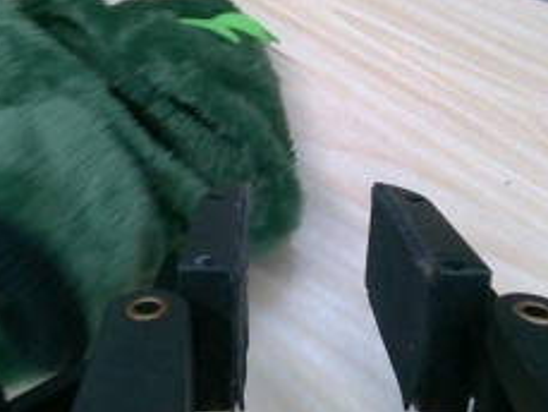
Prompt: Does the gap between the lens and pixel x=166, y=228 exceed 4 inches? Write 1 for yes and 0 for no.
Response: 1

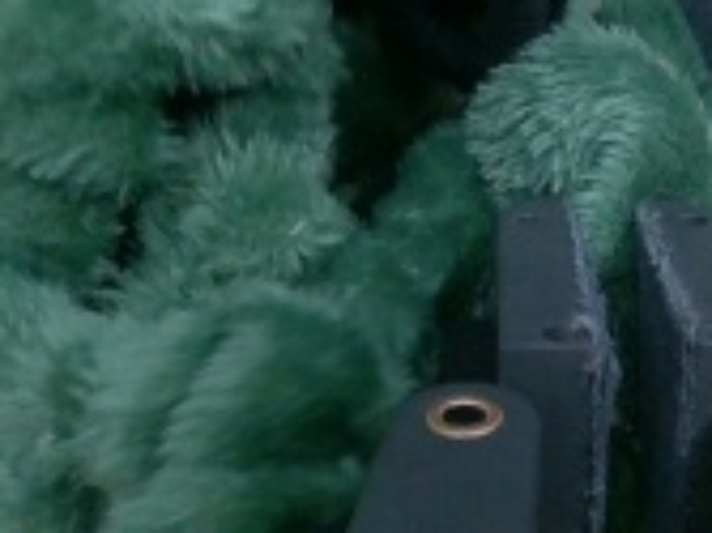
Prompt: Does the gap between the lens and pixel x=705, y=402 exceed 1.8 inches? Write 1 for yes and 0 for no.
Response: 1

